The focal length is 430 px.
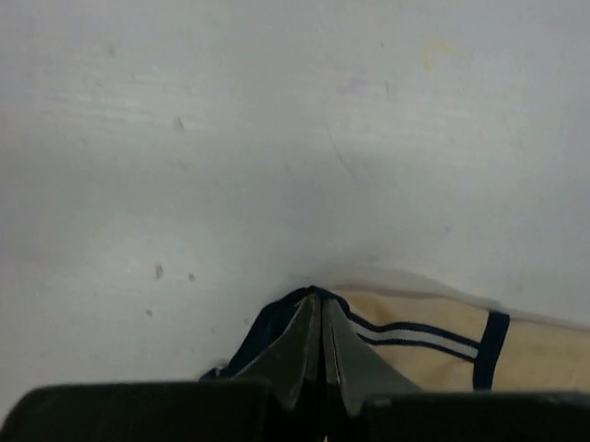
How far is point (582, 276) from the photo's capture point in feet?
0.575

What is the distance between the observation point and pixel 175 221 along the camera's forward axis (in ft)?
0.643

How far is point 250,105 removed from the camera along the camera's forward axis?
18.4 cm

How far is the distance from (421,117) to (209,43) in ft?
0.306

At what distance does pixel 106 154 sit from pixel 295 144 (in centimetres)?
8.4

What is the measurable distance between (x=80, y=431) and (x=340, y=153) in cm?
15.5

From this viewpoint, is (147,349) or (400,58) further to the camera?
(147,349)

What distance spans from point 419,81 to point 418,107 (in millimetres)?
10

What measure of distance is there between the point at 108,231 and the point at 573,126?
8.07 inches

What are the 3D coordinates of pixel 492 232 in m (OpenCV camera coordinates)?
(0.084, 0.005, 0.178)

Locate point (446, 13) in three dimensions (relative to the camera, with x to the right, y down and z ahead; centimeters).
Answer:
(6.0, -8.3, 16.9)

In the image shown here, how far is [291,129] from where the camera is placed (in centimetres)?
18.4

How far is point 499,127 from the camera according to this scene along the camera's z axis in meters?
0.172

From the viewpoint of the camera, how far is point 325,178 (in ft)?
0.605

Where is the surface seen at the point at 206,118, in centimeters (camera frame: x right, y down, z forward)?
(-3.8, -4.4, 18.8)

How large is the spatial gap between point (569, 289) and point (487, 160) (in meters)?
0.067

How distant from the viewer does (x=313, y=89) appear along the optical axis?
0.180 meters

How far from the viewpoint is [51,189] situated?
202 millimetres

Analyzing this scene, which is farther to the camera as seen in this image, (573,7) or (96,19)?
(96,19)

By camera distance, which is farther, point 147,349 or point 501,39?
point 147,349

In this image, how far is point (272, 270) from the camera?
7.61 inches
